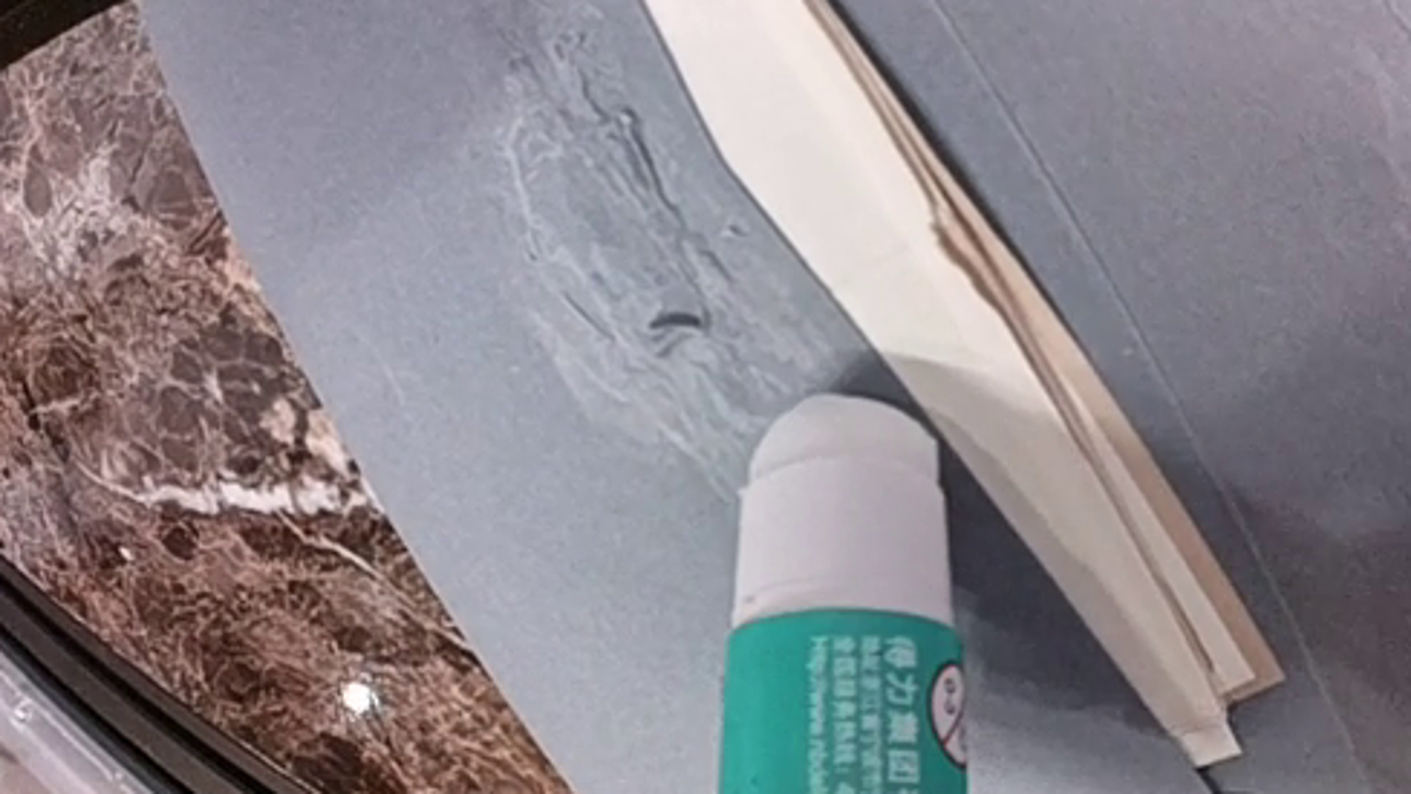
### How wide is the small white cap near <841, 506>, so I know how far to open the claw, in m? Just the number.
0.019

